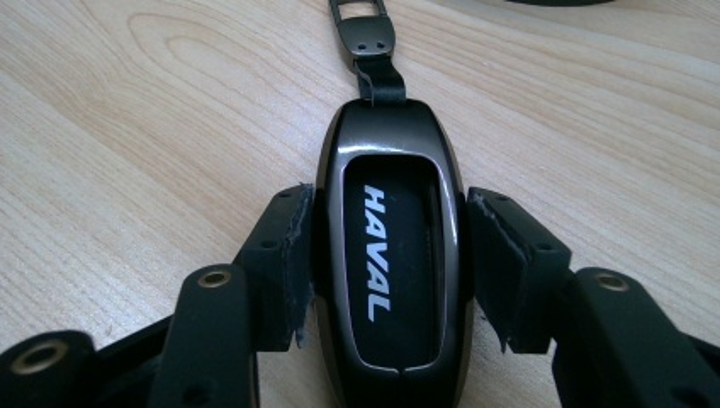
The depth of the point at 236,317 is 5.7cm.
The depth of the point at 78,211 is 11.4cm.
The depth of the point at 199,288 is 6.3cm.
